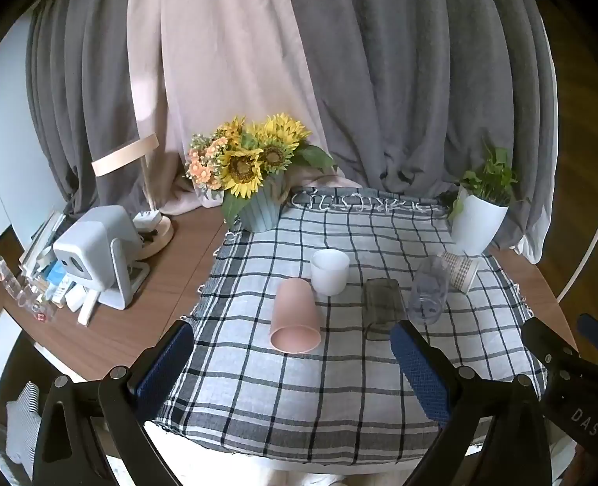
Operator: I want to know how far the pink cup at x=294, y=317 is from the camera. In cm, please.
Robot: 31.3 cm
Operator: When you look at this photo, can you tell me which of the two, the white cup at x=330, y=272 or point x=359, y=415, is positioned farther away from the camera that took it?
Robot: The white cup at x=330, y=272
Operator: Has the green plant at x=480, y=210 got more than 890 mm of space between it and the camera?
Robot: No
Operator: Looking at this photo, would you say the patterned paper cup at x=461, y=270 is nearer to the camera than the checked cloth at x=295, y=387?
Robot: No
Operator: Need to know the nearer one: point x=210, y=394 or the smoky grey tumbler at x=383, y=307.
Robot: Point x=210, y=394
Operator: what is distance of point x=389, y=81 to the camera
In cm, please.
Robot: 43.2 cm
